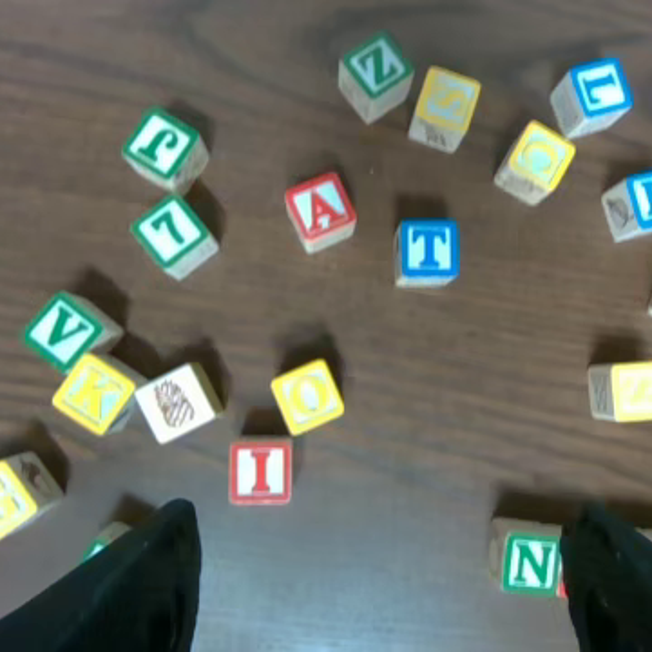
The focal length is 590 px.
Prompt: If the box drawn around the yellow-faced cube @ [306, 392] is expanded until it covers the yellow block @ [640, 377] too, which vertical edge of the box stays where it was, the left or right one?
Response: Left

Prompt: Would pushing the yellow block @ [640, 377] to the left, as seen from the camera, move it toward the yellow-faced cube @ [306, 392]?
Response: Yes

